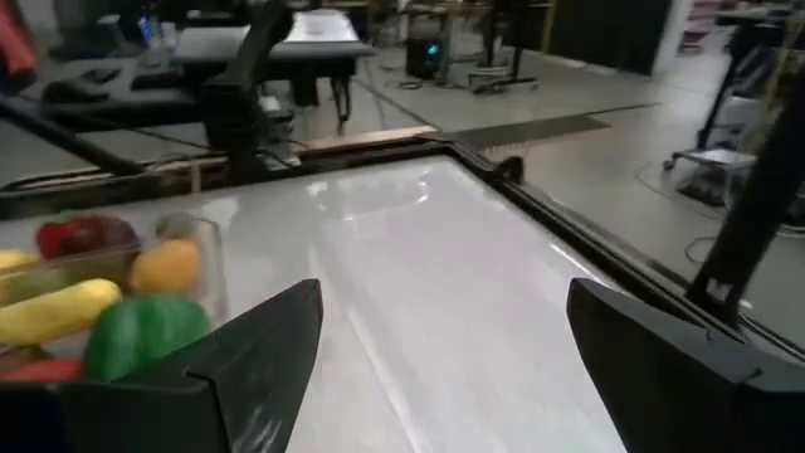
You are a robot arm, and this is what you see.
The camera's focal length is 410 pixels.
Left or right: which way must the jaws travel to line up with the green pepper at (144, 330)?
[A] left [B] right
A
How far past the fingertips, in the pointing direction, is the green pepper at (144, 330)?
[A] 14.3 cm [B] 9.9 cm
A
